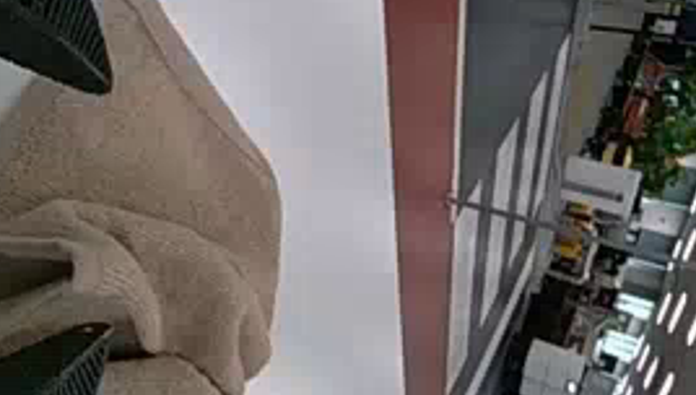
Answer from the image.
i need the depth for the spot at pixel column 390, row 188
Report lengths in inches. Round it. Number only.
23
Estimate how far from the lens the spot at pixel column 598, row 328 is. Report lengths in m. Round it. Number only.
8.60
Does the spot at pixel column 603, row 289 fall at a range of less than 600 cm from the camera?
no
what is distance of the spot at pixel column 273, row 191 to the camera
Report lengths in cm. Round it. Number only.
36
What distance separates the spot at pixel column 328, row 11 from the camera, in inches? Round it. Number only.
16
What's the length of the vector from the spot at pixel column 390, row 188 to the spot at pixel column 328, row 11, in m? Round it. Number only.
0.23
